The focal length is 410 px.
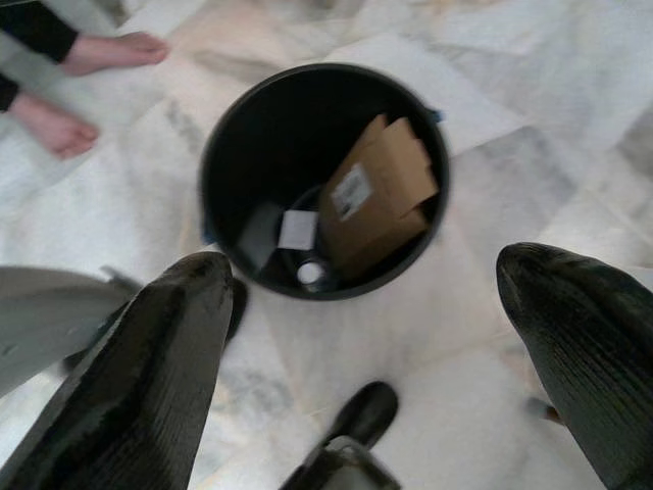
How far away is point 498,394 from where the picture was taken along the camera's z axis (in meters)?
0.67

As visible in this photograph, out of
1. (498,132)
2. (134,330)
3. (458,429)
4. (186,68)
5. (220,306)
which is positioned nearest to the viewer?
(134,330)

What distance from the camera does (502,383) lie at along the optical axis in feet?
2.21

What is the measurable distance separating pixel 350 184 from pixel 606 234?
469 mm

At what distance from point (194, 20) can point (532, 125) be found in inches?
29.78

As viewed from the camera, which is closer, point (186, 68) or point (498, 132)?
point (498, 132)

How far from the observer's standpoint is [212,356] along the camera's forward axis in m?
0.09

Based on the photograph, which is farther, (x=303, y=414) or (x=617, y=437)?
(x=303, y=414)

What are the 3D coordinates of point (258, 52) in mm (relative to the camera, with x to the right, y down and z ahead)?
(-137, -402, 894)

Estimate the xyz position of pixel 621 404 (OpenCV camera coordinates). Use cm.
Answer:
(4.6, 2.6, 6.4)

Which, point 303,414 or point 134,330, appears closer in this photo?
point 134,330

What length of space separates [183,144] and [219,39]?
0.852ft

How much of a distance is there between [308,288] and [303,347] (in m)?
0.15

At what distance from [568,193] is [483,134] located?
18.7 cm

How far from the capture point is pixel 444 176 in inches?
18.86

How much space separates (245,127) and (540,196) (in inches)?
21.18

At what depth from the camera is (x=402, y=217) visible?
20.49 inches

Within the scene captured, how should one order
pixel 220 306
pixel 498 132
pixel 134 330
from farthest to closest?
pixel 498 132 → pixel 220 306 → pixel 134 330

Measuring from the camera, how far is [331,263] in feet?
2.34

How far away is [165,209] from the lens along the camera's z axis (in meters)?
0.82

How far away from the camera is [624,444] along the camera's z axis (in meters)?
0.06

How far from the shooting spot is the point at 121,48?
0.90m

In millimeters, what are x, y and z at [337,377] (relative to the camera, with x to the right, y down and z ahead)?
(25, 233, 698)
